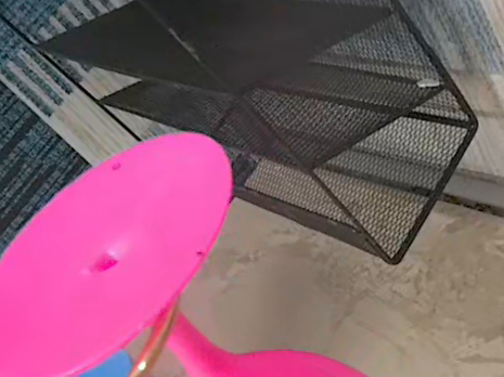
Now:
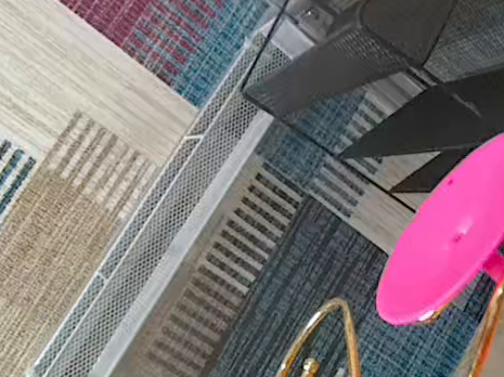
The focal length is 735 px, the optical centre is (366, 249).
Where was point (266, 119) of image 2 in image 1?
out of view
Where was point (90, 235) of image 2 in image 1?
out of view
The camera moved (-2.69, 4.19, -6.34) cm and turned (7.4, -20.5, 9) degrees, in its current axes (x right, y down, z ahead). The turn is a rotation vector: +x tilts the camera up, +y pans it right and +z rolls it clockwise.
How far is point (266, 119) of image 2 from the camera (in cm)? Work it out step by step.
Same point in image 1: out of view, so can't triangulate
Depth ≈ 74.9 cm
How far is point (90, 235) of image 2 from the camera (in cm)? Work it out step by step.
Same point in image 1: out of view, so can't triangulate
Depth ≈ 77.9 cm
